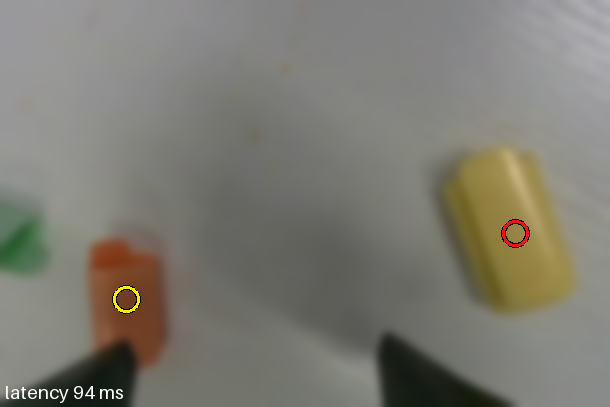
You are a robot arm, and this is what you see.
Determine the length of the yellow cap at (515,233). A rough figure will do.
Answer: 0.04 m
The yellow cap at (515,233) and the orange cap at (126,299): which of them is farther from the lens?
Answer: the orange cap
